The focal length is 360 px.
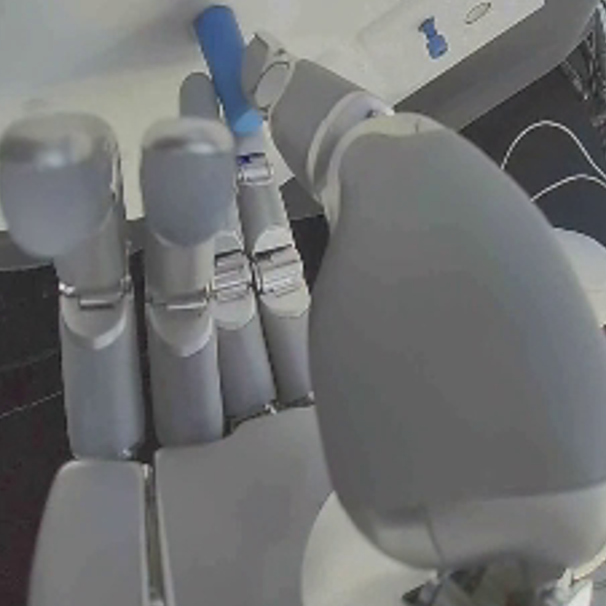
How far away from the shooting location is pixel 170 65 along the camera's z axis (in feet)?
0.493

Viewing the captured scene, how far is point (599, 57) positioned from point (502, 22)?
1.693ft

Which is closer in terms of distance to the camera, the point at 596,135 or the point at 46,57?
the point at 46,57

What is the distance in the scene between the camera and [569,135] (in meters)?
0.573

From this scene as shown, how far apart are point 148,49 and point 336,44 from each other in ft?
0.357

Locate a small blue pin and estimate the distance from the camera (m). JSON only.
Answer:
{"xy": [223, 60], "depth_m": 0.118}

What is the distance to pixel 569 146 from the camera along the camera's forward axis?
22.67 inches

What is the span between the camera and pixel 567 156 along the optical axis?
581 millimetres

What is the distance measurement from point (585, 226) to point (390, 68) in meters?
0.626

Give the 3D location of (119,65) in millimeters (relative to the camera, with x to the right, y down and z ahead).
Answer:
(-85, -80, 135)

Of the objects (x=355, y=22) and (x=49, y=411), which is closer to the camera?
(x=355, y=22)

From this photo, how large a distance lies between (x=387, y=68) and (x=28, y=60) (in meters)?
0.229

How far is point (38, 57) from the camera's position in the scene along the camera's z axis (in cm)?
10.9

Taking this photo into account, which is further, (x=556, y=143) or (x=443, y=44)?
(x=556, y=143)

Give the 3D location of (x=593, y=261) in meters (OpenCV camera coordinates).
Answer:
(0.363, -0.021, 0.363)

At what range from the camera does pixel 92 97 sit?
0.476ft

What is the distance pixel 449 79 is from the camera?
32.7cm

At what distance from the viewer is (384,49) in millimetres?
211
